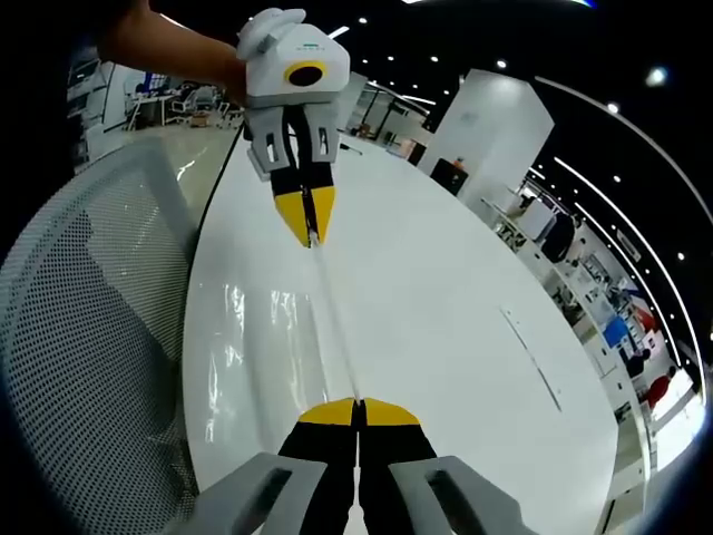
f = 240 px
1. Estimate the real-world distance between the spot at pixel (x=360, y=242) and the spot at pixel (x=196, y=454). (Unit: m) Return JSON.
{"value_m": 0.39}
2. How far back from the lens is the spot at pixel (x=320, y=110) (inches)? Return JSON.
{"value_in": 6}
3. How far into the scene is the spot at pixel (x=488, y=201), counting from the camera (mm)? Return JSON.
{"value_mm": 2391}
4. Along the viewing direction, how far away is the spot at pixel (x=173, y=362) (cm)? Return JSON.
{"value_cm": 16}
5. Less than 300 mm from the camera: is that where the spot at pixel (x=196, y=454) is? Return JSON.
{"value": true}
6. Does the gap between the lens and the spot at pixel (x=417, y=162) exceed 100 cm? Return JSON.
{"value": true}
